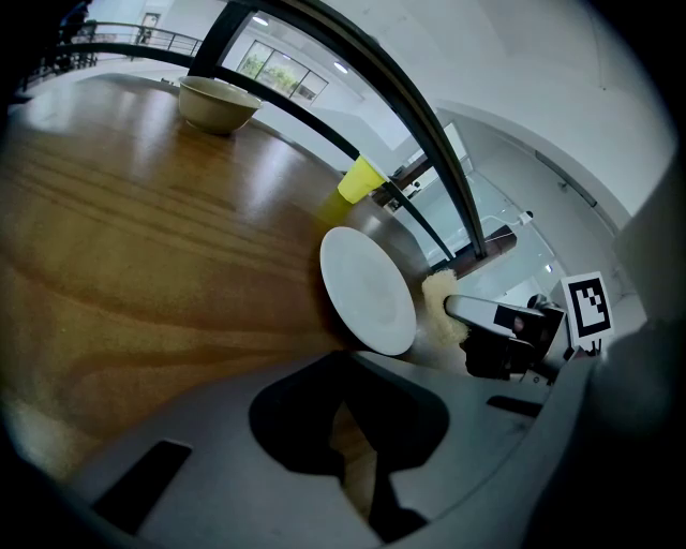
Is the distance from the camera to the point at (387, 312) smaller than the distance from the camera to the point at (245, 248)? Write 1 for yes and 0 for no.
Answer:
0
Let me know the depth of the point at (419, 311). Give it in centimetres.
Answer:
It's about 26.4 cm away.
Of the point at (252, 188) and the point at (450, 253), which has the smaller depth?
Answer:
the point at (252, 188)
